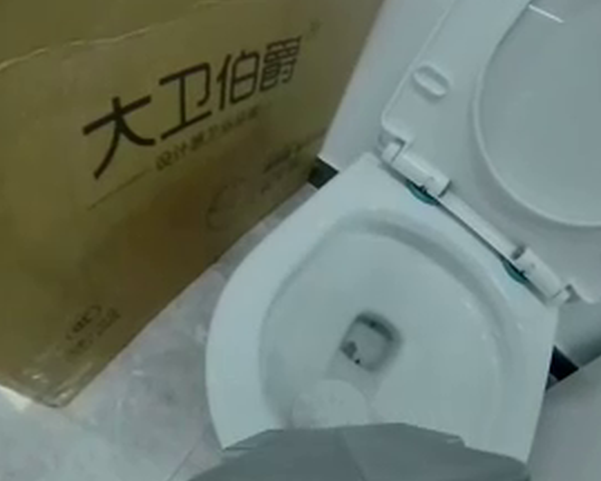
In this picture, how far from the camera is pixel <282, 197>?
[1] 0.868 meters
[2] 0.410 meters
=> [1]
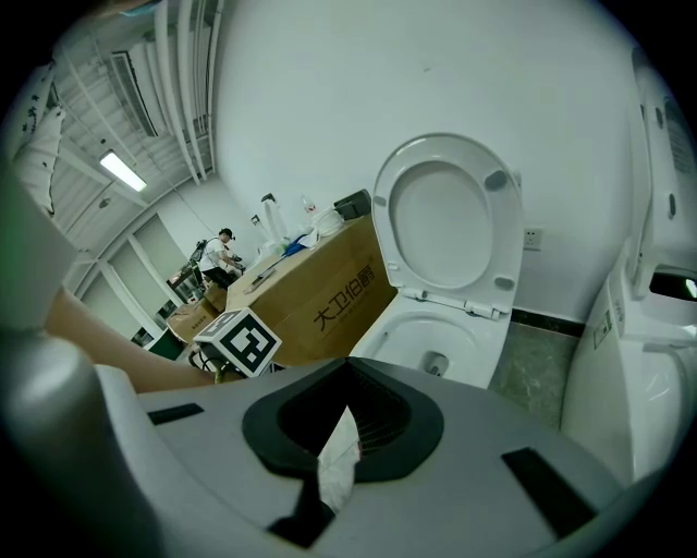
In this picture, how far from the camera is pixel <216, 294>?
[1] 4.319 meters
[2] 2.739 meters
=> [2]
